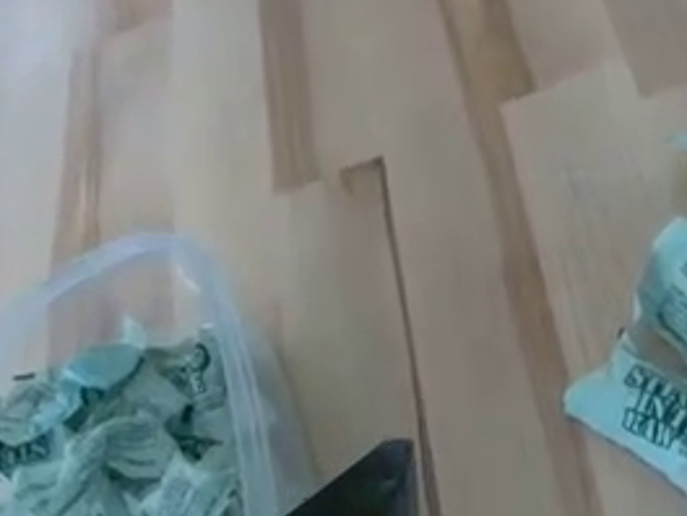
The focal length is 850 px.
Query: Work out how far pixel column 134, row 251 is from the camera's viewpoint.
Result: 13.1 inches.
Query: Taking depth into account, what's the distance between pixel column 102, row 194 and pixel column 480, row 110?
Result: 6.3 inches.
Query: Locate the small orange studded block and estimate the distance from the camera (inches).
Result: No small orange studded block in view.
